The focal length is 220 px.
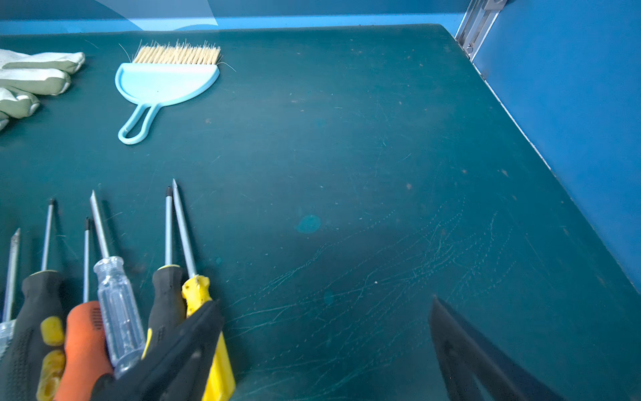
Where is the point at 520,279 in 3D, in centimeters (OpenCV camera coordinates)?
(15.5, 6.0, 17.1)

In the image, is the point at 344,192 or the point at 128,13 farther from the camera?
the point at 128,13

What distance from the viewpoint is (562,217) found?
0.200 m

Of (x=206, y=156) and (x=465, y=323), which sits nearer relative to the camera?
(x=465, y=323)

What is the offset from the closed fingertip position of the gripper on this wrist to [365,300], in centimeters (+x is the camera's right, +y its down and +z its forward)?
(3.3, 2.0, 6.6)

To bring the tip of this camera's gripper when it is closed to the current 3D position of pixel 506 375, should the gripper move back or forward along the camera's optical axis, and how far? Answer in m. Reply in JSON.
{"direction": "back", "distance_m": 0.034}

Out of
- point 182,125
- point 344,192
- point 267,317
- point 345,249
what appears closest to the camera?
point 267,317

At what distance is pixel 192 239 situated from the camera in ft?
0.592

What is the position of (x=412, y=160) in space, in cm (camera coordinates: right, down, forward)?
(9.5, -3.3, 22.9)

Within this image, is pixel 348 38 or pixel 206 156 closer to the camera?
pixel 206 156

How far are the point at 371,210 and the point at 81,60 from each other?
407mm

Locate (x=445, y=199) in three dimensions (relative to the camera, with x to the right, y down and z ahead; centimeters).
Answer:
(11.6, 0.3, 20.6)

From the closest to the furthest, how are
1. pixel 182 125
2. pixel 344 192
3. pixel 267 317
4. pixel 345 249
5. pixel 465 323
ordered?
1. pixel 465 323
2. pixel 267 317
3. pixel 345 249
4. pixel 344 192
5. pixel 182 125

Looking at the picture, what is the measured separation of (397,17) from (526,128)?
0.252 meters

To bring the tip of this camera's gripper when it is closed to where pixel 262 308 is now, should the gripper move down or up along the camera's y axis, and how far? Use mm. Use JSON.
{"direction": "down", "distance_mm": 23}

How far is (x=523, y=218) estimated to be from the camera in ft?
0.650

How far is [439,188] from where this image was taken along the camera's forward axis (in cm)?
21.2

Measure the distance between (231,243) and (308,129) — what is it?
0.137 meters

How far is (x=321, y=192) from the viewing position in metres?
0.206

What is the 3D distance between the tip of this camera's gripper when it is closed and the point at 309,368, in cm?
6.8

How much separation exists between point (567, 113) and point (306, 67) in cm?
30.5

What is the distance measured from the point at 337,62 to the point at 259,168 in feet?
0.651

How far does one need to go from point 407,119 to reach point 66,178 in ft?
1.134

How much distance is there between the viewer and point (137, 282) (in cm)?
16.2

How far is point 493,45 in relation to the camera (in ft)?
1.140

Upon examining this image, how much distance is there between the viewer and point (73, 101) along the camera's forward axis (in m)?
0.262

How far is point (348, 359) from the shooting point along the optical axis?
14.3 centimetres
